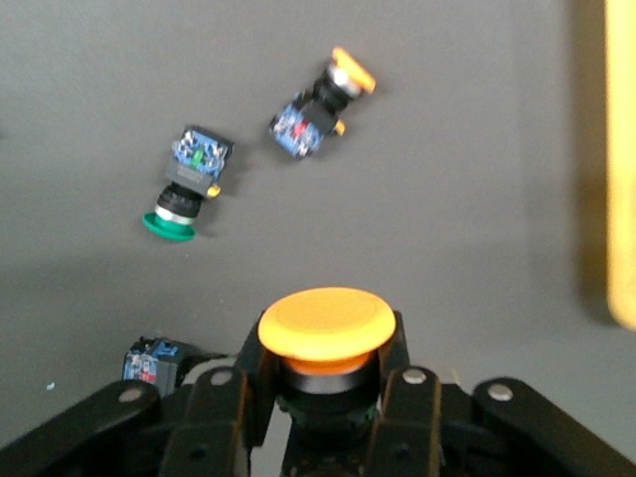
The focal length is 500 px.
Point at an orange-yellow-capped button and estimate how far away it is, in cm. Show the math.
Pixel: (326, 324)
Edges: (258, 325), (395, 325)
Size in the image = 395 - 258 = 137 px
Physical size ≈ 3.9 cm
Depth = focal length · physical size / size in the image = 500 · 3.9 / 137 = 14.2 cm
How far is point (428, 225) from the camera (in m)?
0.383
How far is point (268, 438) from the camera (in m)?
0.408
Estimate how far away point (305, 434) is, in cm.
13.2
